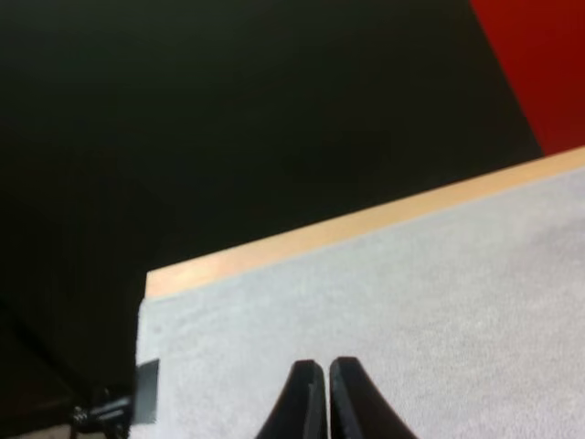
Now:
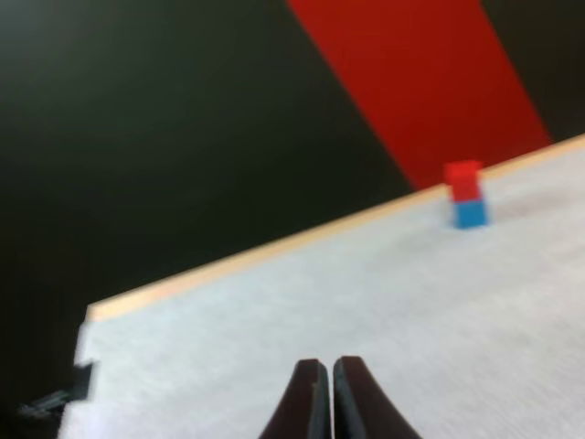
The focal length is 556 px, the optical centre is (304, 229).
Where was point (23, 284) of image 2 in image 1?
[65, 209]
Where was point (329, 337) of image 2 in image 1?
[454, 382]
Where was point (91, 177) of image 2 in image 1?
[138, 94]
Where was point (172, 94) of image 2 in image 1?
out of view
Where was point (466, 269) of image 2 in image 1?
out of view
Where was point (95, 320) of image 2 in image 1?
[154, 297]
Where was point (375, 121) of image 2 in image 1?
[494, 28]
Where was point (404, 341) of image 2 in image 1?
[561, 411]
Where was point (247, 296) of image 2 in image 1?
[338, 292]
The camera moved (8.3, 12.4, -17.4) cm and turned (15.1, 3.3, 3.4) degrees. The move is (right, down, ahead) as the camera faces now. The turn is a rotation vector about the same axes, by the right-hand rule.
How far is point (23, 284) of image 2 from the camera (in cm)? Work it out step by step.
In image 1: (65, 209)
Lens distortion: small
With the camera's turn undone = (65, 209) rotated by (-15.1, -3.3, -3.4) degrees = (22, 376)
Shift in y = 376 - 284 = 92 px
Pixels from centre = 376 - 229 = 147 px
Depth = (focal length * move down - pixels from centre * move ahead) / shift = (556 * 12.4 - 147 * (-17.4)) / 92 = (6894.4 - (-2557.8)) / 92 = 9452.2 / 92 = 102.7 cm
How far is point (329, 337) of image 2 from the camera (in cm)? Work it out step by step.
In image 1: (454, 382)
Lens distortion: small
With the camera's turn undone = (454, 382) rotated by (-15.1, -3.3, -3.4) degrees = (449, 543)
Shift in y = 543 - 337 = 206 px
Pixels from centre = 543 - 229 = 314 px
Depth = (focal length * move down - pixels from centre * move ahead) / shift = (556 * 12.4 - 314 * (-17.4)) / 206 = (6894.4 - (-5463.6)) / 206 = 12358 / 206 = 60.0 cm
